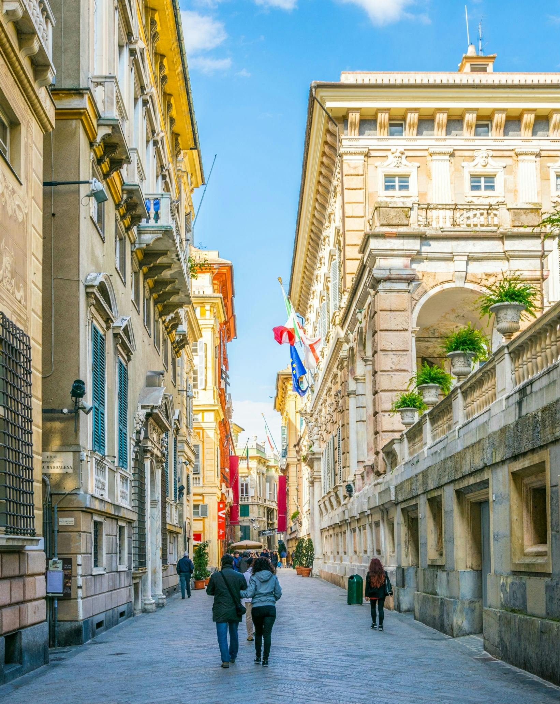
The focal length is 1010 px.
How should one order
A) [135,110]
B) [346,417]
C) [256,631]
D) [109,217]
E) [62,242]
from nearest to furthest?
[256,631] → [62,242] → [109,217] → [135,110] → [346,417]

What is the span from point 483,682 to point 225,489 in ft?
206

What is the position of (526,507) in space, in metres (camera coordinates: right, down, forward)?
(3.19, 2.02, 13.07)

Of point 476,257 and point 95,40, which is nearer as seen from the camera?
point 95,40

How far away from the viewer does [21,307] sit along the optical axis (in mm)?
13367

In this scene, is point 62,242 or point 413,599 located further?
point 413,599

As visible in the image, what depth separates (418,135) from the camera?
36.6 metres

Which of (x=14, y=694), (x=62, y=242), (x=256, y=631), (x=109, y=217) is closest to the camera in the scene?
(x=14, y=694)

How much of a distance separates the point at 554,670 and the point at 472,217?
19.3 metres

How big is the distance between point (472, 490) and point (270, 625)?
13.8 ft

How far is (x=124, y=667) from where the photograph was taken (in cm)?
1395

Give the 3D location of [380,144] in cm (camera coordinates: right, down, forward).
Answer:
(364, -750, 3650)

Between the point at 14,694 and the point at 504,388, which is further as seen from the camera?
the point at 504,388

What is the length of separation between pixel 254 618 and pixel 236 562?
1657 centimetres

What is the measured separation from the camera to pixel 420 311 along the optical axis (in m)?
29.5

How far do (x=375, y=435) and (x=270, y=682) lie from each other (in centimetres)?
1712

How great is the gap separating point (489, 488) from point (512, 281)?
4216 mm

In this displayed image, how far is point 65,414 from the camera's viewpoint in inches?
670

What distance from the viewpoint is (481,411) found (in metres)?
15.3

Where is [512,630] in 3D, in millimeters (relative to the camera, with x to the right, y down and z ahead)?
(2948, 3520, 12766)

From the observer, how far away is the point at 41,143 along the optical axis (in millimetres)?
14859

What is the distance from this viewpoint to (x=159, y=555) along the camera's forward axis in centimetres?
2867

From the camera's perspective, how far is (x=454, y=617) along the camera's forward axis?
16734mm
